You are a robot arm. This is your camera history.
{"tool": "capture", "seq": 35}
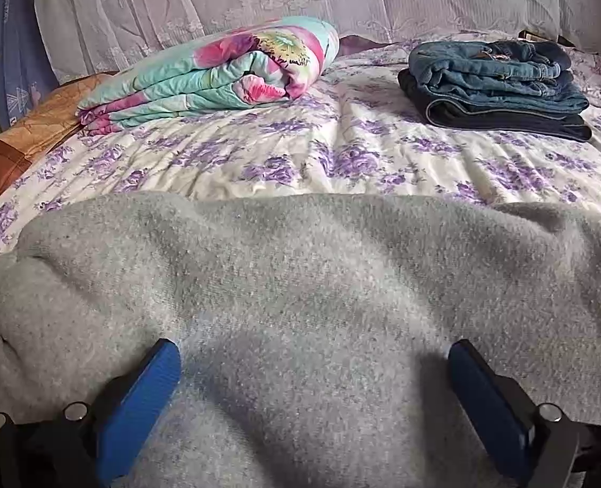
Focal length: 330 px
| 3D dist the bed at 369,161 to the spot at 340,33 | 63 cm |
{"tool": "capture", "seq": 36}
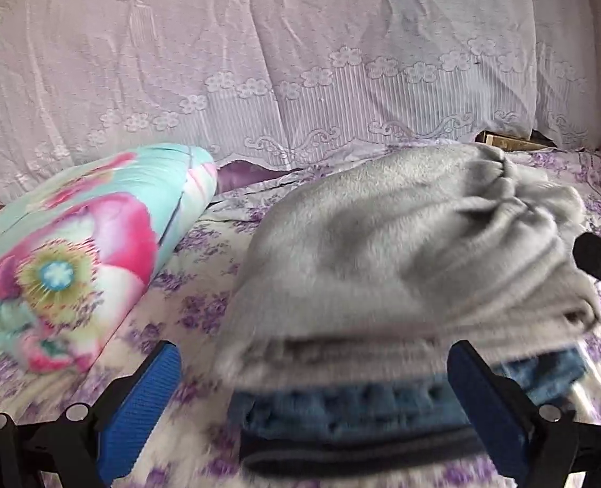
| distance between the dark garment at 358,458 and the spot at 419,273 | 12 cm |
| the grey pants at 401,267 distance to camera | 18 cm |
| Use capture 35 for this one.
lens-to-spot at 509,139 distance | 30 cm |
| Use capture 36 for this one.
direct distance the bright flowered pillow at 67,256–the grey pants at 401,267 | 29 cm |
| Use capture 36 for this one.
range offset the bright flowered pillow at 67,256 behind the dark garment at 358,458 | 9 cm |
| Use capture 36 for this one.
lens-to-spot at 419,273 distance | 17 cm |
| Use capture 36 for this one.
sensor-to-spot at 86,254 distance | 27 cm |
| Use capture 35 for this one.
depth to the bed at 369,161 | 27 cm |
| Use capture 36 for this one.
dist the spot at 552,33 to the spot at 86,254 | 77 cm |
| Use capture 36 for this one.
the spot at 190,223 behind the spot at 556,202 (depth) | 30 cm |
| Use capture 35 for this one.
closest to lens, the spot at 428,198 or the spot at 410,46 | the spot at 428,198 |
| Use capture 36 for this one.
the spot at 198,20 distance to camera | 45 cm |
